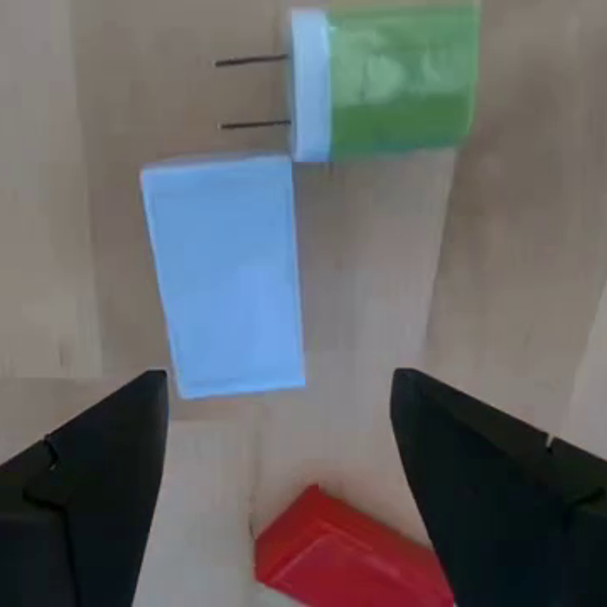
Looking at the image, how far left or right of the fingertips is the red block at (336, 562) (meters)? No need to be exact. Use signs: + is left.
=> -0.02
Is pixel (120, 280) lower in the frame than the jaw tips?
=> no
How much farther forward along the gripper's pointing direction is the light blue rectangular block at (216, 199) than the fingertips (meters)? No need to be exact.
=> 0.03
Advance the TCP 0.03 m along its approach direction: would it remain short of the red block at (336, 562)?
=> yes
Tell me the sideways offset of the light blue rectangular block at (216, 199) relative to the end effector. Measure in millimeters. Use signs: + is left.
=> 15
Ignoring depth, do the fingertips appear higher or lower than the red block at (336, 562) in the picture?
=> higher
